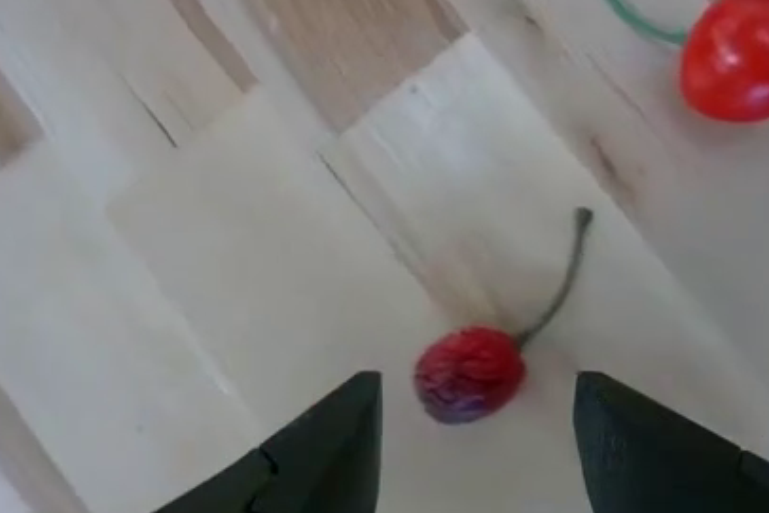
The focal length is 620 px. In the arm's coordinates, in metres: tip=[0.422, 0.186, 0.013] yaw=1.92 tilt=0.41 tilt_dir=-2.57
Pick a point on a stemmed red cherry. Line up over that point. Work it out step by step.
Stemmed red cherry: pixel (472, 371)
Spot straight below the gripper: (491, 397)
Offset right in the image ≈ -0.003 m
Offset up in the image ≈ 0.005 m
Image right, in the arm's axes = (cos(yaw), sin(yaw)) = (cos(1.92), sin(1.92)) = (-0.342, 0.940)
Image up, in the arm's axes = (-sin(yaw), cos(yaw)) = (-0.940, -0.342)
Move = offset right × image right + offset up × image up = -0.003 × (-0.342, 0.940) + 0.005 × (-0.940, -0.342) = (-0.004, -0.005) m
Target = tip + move = (0.422, 0.186) + (-0.004, -0.005) = (0.418, 0.181) m
Length of the move = √((-0.004)² + (-0.005)²) = 0.006 m
Lined up before the move (within 0.02 m)? 0.006 < 0.02, so yes
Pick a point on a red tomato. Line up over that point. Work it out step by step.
Red tomato: pixel (752, 52)
Spot straight below the gripper: (491, 397)
Offset right in the image ≈ 0.047 m
Offset up in the image ≈ 0.063 m
Image right, in the arm's axes = (cos(yaw), sin(yaw)) = (cos(1.92), sin(1.92)) = (-0.342, 0.940)
Image up, in the arm's axes = (-sin(yaw), cos(yaw)) = (-0.940, -0.342)
Move = offset right × image right + offset up × image up = 0.047 × (-0.342, 0.940) + 0.063 × (-0.940, -0.342) = (-0.075, 0.023) m
Target = tip + move = (0.422, 0.186) + (-0.075, 0.023) = (0.347, 0.209) m
Length of the move = √((-0.075)² + 0.023²) = 0.078 m
Lined up before the move (within 0.02 m)? 0.078 ≥ 0.02, so no
